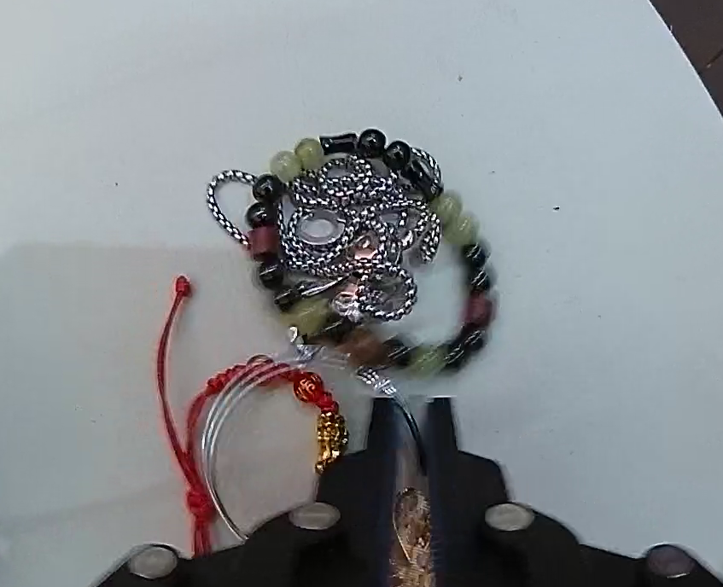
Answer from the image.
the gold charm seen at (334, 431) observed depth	4.9 in.
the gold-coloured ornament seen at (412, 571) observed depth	4.3 in.
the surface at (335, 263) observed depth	5.1 in.
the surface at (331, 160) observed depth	5.3 in.
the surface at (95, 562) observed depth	4.3 in.
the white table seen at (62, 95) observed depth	5.4 in.
